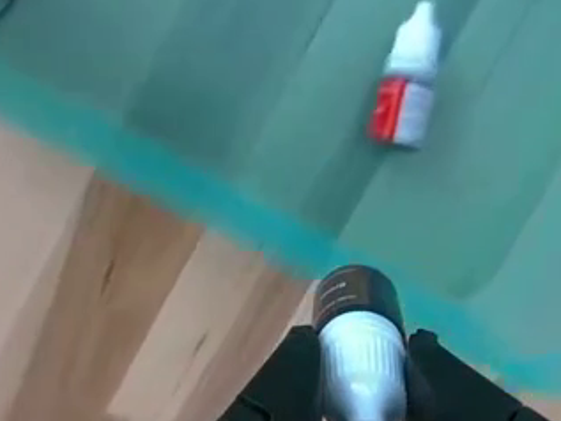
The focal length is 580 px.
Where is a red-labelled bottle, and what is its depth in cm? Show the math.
Location: (407, 76)
Edges: (392, 145), (430, 2)
Size in pixels = √((430 − 392)² + (145 − 2)²) = 148 px
Actual size ≈ 4.9 cm
Distance from the camera = focal length × actual size / size in pixels = 580 × 4.9 / 148 = 19.2 cm
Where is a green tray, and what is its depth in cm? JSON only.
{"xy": [498, 322], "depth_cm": 22.9}
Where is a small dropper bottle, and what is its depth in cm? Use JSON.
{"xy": [358, 359], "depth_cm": 9.2}
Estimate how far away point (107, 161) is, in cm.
20.1
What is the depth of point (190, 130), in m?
0.20
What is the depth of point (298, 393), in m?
0.08
